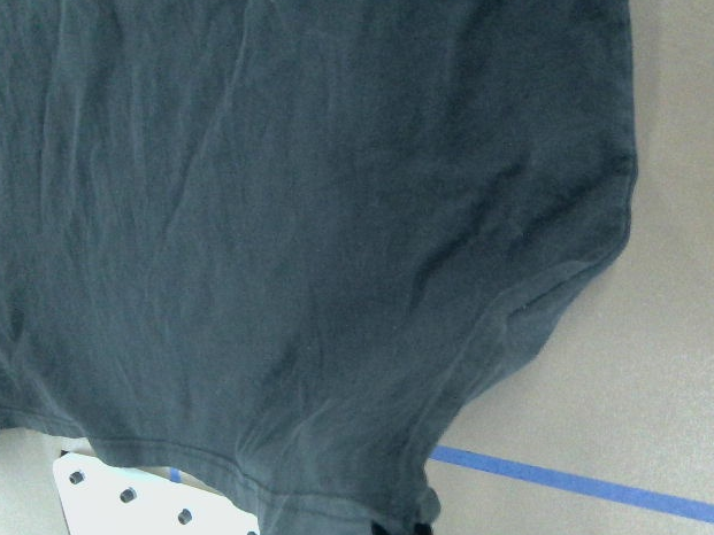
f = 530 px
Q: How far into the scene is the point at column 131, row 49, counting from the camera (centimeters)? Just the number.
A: 30.7
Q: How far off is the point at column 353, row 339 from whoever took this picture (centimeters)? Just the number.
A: 29.3
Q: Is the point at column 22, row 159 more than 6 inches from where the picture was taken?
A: Yes
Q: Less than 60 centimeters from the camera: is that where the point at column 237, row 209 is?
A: Yes
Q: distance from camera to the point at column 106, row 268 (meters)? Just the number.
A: 0.367
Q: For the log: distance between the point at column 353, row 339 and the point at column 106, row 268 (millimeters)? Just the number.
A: 190
